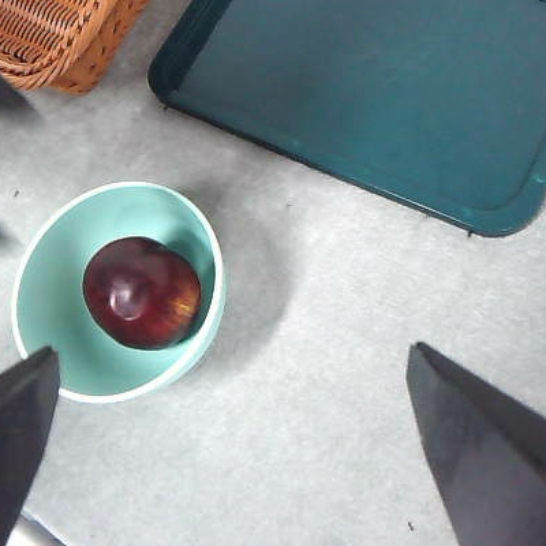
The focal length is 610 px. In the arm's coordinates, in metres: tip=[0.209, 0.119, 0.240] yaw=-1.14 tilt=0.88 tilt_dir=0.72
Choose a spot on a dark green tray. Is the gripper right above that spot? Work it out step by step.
Dark green tray: at (392, 68)
Going straight down, the gripper lands at: (372, 463)
Offset right in the image ≈ 0.034 m
Offset up in the image ≈ 0.227 m
Image right, in the arm's axes = (cos(yaw), sin(yaw)) = (cos(-1.14), sin(-1.14)) = (0.418, -0.909)
Image up, in the arm's axes = (-sin(yaw), cos(yaw)) = (0.909, 0.418)
Move = offset right × image right + offset up × image up = 0.034 × (0.418, -0.909) + 0.227 × (0.909, 0.418) = (0.221, 0.064) m
New position = tip + move = (0.209, 0.119) + (0.221, 0.064) = (0.430, 0.183) m
Distance to move = √(0.221² + 0.064²) = 0.230 m
Lined up (within 0.02 m)? 0.230 ≥ 0.02, so no
